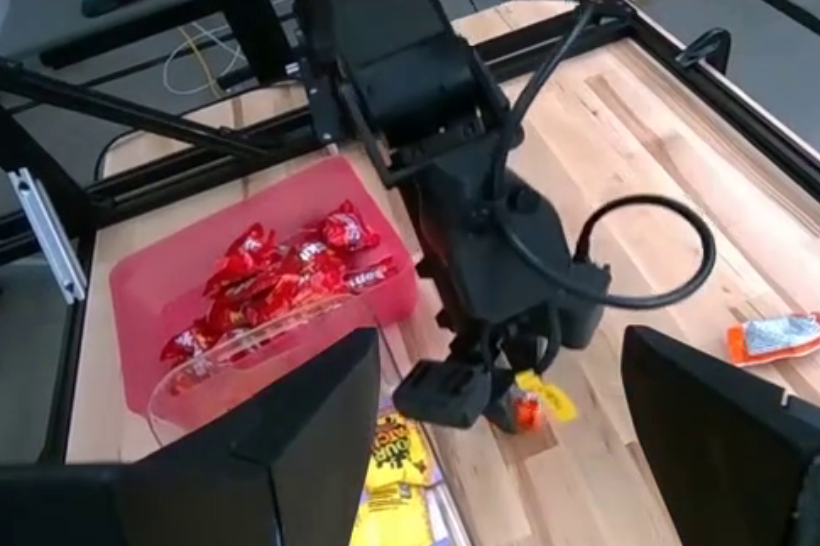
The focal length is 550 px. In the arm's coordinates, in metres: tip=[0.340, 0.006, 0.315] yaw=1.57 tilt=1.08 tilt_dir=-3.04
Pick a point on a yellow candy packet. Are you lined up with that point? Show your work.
Yellow candy packet: at (403, 465)
Spot straight below the gripper: below the image
Offset right in the image ≈ -0.113 m
Offset up in the image ≈ 0.093 m
Image right, in the arm's axes = (cos(yaw), sin(yaw)) = (cos(1.57), sin(1.57)) = (0.001, 1.000)
Image up, in the arm's axes = (-sin(yaw), cos(yaw)) = (-1.000, 0.001)
Move = offset right × image right + offset up × image up = -0.113 × (0.001, 1.000) + 0.093 × (-1.000, 0.001) = (-0.093, -0.113) m
Goal = tip + move = (0.340, 0.006) + (-0.093, -0.113) = (0.247, -0.107) m
Distance to move = √((-0.093)² + (-0.113)²) = 0.146 m
Lined up (within 0.02 m)? 0.146 ≥ 0.02, so no
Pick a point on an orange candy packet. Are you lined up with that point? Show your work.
Orange candy packet: at (768, 340)
Spot straight below the gripper: below the image
Offset right in the image ≈ 0.170 m
Offset up in the image ≈ 0.164 m
Image right, in the arm's axes = (cos(yaw), sin(yaw)) = (cos(1.57), sin(1.57)) = (0.001, 1.000)
Image up, in the arm's axes = (-sin(yaw), cos(yaw)) = (-1.000, 0.001)
Move = offset right × image right + offset up × image up = 0.170 × (0.001, 1.000) + 0.164 × (-1.000, 0.001) = (-0.164, 0.170) m
Goal = tip + move = (0.340, 0.006) + (-0.164, 0.170) = (0.176, 0.176) m
Distance to move = √((-0.164)² + 0.170²) = 0.236 m
Lined up (within 0.02 m)? 0.236 ≥ 0.02, so no
